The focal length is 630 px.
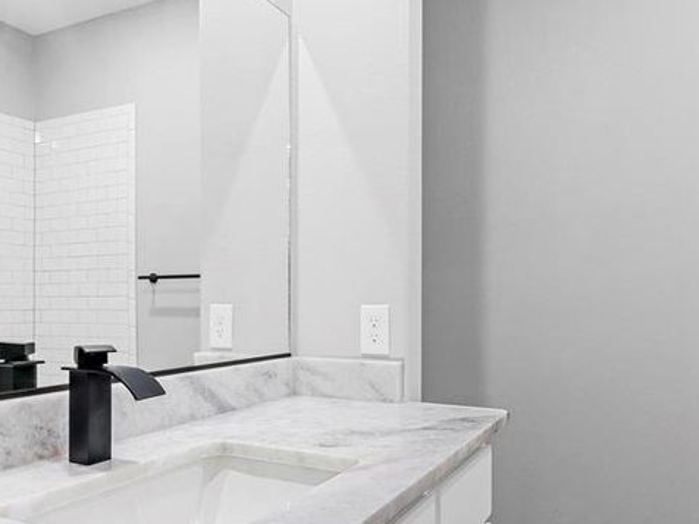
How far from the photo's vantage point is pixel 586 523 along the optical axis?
6.82 feet

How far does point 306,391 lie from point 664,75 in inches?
60.4

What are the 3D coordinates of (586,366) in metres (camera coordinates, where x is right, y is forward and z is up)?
(0.81, 2.12, -0.36)

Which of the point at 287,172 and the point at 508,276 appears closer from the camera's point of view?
the point at 287,172

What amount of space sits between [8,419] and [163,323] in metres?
0.38

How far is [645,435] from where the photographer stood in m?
2.02

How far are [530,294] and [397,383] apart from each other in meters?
0.91

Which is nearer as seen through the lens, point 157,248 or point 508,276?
point 157,248

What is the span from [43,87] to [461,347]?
169 centimetres

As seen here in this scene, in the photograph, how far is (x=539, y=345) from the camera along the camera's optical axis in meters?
2.20

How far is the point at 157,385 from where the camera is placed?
88 centimetres

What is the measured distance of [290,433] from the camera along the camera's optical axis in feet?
3.73

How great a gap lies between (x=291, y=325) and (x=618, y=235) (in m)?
1.16

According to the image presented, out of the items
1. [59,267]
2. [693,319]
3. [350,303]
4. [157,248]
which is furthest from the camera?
[693,319]

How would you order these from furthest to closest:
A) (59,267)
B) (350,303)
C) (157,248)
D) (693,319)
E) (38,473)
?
1. (693,319)
2. (350,303)
3. (157,248)
4. (59,267)
5. (38,473)

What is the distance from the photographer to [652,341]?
203cm

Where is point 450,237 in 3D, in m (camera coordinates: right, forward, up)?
(0.38, 2.37, 0.09)

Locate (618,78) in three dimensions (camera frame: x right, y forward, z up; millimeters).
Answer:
(893, 2145, 599)

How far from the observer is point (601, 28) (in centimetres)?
218

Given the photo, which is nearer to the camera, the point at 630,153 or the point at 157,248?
the point at 157,248

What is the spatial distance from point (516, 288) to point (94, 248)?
1552 millimetres

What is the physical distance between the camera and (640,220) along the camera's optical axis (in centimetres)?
208

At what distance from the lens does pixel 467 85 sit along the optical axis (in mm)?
2389
